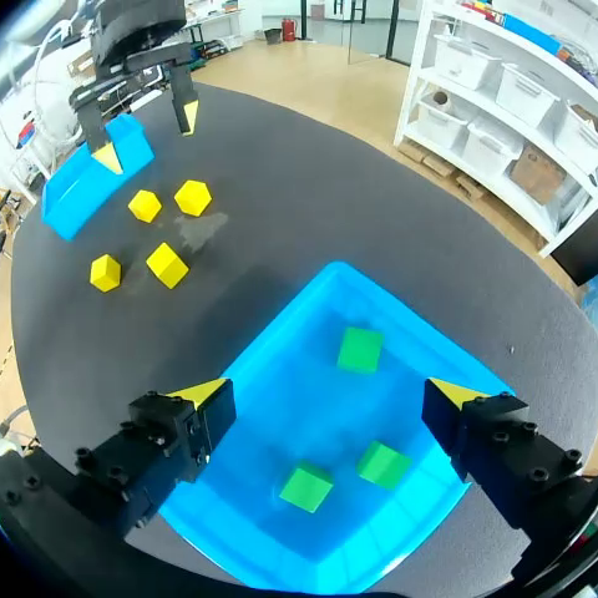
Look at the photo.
How wide should I open the fingers to get around the green cubes?
A) 0.7 in B) 1.2 in
Answer:
B)
